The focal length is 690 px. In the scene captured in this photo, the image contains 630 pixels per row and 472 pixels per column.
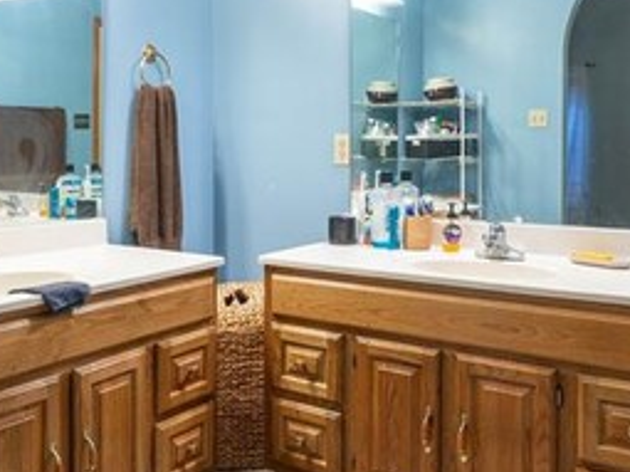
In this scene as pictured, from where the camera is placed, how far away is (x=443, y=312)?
2.05m

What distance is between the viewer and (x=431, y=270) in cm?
226

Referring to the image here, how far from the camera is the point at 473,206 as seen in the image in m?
2.58

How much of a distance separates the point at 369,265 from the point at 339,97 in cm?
89

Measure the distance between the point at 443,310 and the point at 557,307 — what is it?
0.31 m

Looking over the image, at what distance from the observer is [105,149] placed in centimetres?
261

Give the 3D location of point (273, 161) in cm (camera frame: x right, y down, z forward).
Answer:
(-19, -33, 300)

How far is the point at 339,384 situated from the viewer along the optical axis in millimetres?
2283

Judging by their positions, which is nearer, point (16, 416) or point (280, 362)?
point (16, 416)

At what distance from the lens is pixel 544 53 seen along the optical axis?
94.2 inches

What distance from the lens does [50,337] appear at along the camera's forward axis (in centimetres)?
178

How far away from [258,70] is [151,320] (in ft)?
4.43

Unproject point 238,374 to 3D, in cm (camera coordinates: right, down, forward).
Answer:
(-29, 50, 262)

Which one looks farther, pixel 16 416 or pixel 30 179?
pixel 30 179

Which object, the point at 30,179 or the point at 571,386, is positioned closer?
the point at 571,386

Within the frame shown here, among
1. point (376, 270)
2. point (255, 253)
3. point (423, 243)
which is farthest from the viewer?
point (255, 253)

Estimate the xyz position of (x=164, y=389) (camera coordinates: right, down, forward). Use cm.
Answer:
(-47, 46, 216)

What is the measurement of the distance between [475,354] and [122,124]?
5.16 ft

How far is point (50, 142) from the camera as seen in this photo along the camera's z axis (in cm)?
240

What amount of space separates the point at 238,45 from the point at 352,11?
0.58m

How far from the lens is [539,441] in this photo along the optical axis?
1.96 m

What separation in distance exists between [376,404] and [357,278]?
0.39 meters

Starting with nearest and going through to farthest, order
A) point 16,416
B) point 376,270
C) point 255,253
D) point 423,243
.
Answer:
point 16,416, point 376,270, point 423,243, point 255,253
